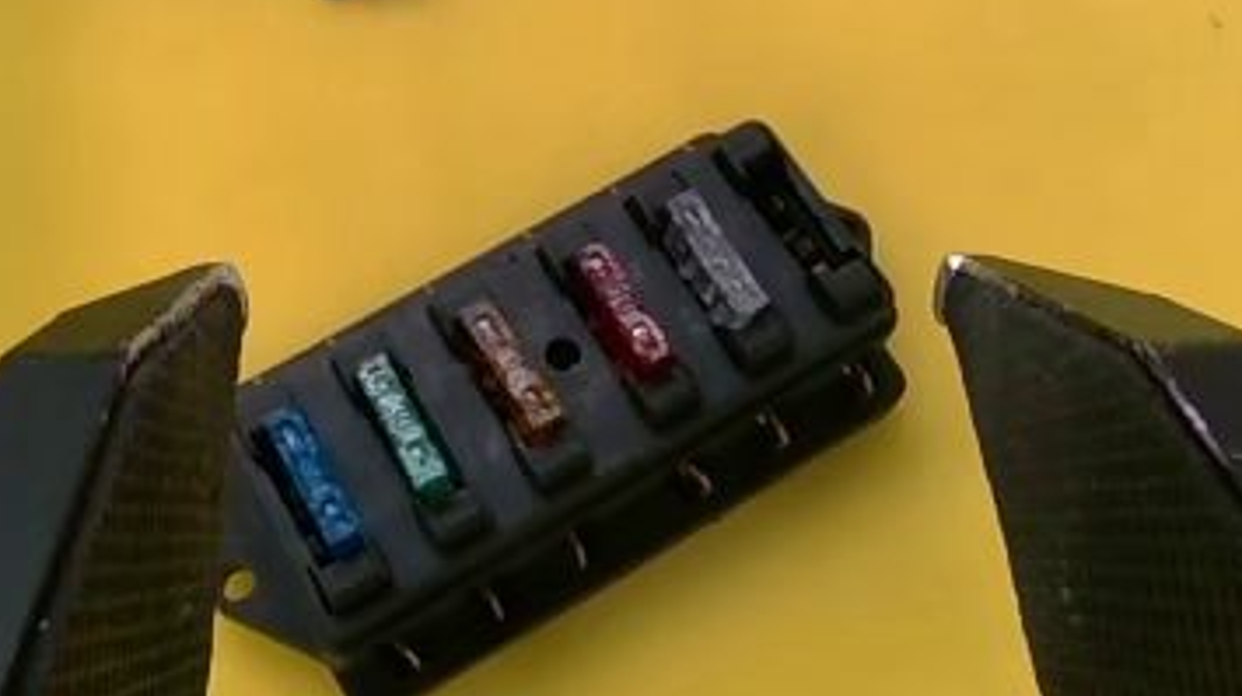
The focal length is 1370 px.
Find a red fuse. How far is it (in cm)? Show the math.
Position in the image: (634, 337)
Edges: (578, 250), (661, 380)
Span in pixels = sqrt((661 - 578)^2 + (380 - 250)^2) = 154 px
Real span ≈ 2.1 cm
Depth = focal length * real span / span in pixels = 1370 * 2.1 / 154 = 18.7 cm
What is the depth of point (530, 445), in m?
0.182
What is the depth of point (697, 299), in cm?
19.3
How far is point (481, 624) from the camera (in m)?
0.185
